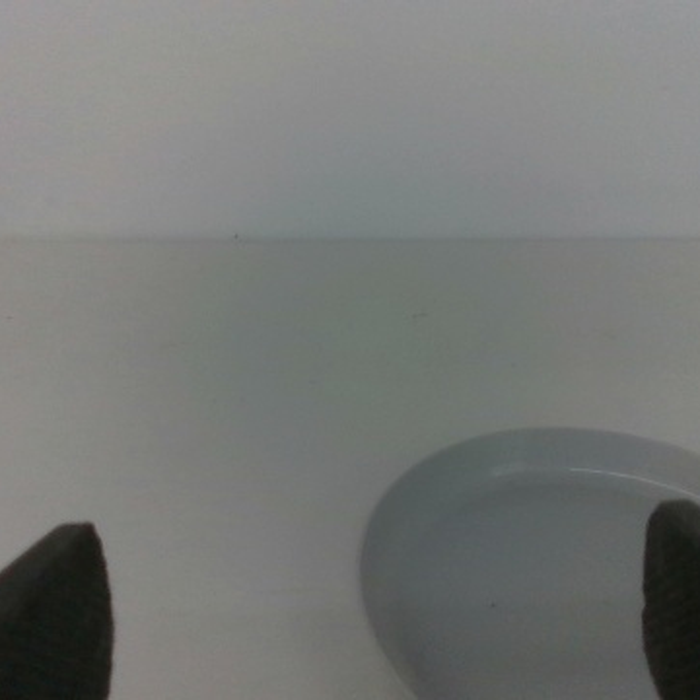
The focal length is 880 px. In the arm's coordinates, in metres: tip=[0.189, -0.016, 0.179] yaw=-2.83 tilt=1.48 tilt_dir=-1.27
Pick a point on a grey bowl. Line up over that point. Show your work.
Grey bowl: at (588, 555)
Going straight down, the gripper lands: below the image
Offset right in the image ~ 0.097 m
Offset up in the image ~ 0.181 m
Image right, in the arm's axes = (cos(yaw), sin(yaw)) = (cos(-2.83), sin(-2.83)) = (-0.952, -0.307)
Image up, in the arm's axes = (-sin(yaw), cos(yaw)) = (0.307, -0.952)
Move = offset right * image right + offset up * image up = 0.097 * (-0.952, -0.307) + 0.181 * (0.307, -0.952) = (-0.037, -0.202) m
Goal = tip + move = (0.189, -0.016) + (-0.037, -0.202) = (0.152, -0.218) m
Length of the move = sqrt((-0.037)**2 + (-0.202)**2) = 0.205 m
Lined up before the move (within 0.02 m)? 0.205 >= 0.02, so no
